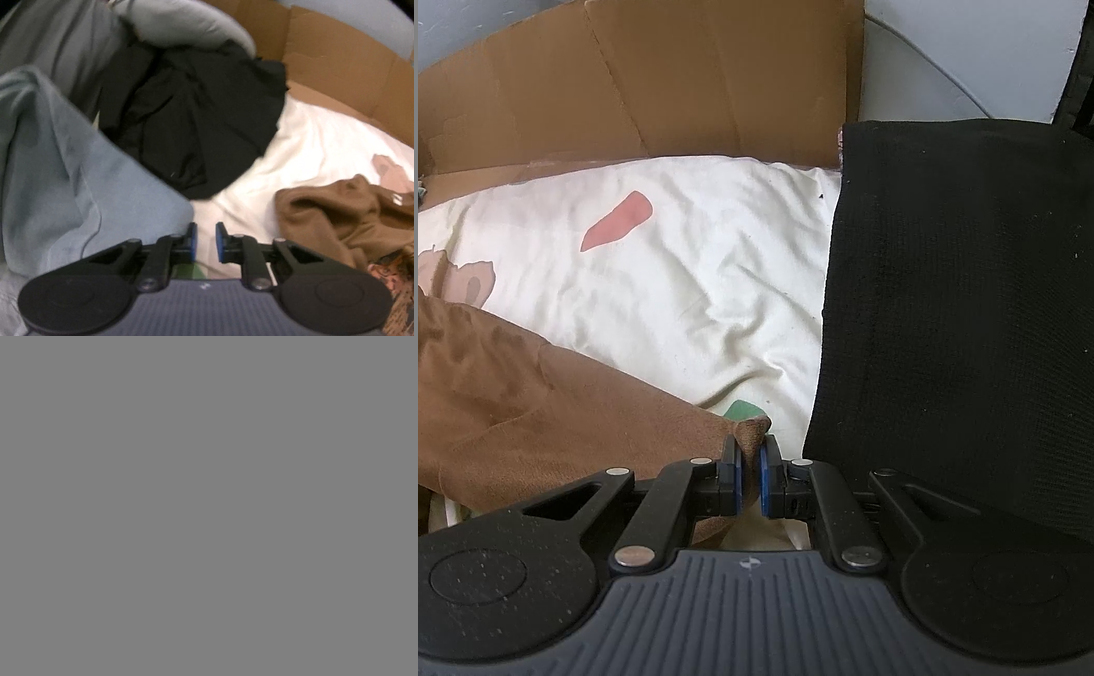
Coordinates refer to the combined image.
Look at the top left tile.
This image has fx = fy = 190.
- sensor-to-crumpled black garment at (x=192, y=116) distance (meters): 0.206
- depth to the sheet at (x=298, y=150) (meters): 0.223
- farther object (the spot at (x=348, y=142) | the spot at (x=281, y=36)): spot at (x=281, y=36)
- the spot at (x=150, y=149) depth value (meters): 0.208
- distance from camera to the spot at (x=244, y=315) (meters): 0.044
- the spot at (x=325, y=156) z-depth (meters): 0.220
